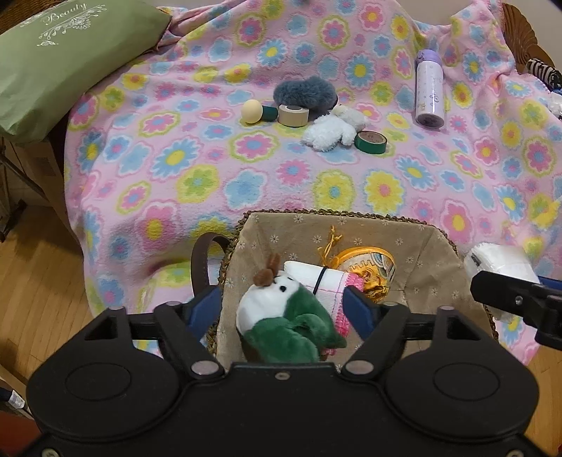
What margin of depth does the spot at pixel (464,94) have over the grey-blue fluffy puff at (304,91)? A rough figure will do. Spell it out. If it isn't there, say "none". Six centimetres.
Locate a cloth-lined woven basket with one point. If it isn't there, say "none". (337,220)
